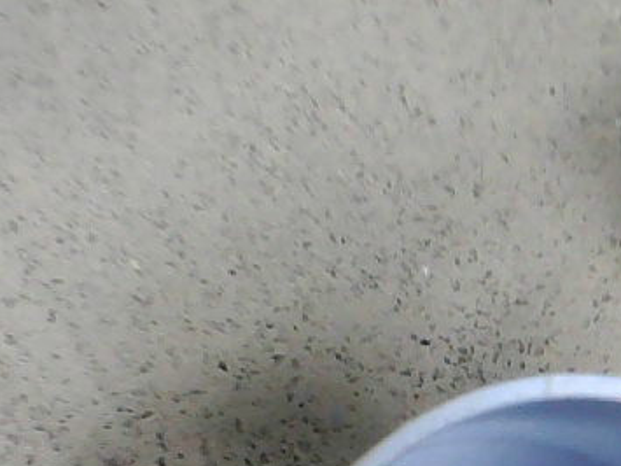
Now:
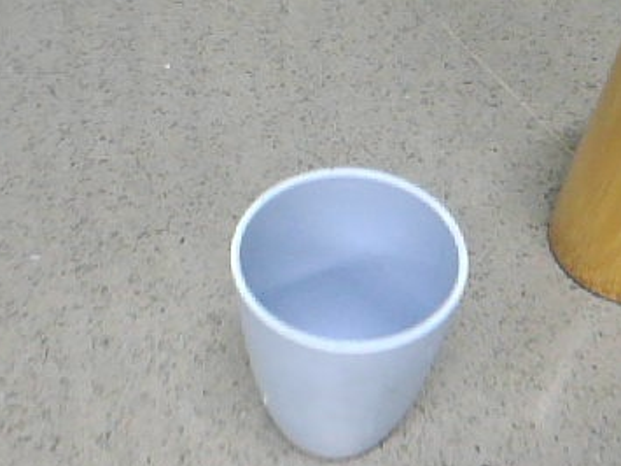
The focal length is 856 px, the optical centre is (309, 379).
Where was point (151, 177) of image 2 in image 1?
out of view
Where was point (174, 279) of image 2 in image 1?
[44, 396]
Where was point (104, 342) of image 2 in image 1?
out of view
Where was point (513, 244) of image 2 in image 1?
[588, 280]
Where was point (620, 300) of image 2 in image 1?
out of view
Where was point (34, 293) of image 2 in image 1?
out of view
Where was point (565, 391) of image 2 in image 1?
out of view
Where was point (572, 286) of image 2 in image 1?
out of view
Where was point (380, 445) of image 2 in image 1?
out of view
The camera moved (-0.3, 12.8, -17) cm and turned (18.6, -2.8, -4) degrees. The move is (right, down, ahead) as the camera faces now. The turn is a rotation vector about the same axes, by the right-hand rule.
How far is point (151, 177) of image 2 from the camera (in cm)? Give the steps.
Match in image 1: out of view, so can't triangulate
Estimated depth: about 44.5 cm
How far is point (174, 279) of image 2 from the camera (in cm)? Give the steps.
Match in image 1: (44, 396)
Lens distortion: small
Corrected for the turn = (44, 396) rotated by (-18.6, 2.8, 4) degrees = (65, 665)
Parallax in y = 665 - 279 = 386 px
Pixels from centre = 665 - 379 = 286 px
Depth = (focal length * move down - pixels from centre * move ahead) / parallax = (856 * 12.8 - 286 * (-17)) / 386 = (10956.8 - (-4862)) / 386 = 15818.8 / 386 = 41.0 cm
